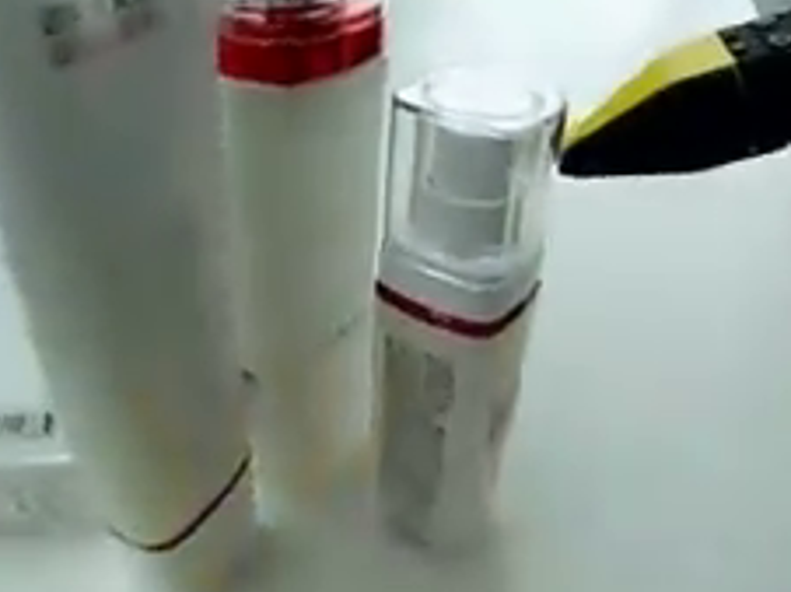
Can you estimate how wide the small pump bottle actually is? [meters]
Maybe 0.031 metres.
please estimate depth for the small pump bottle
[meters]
It's about 0.141 metres away.
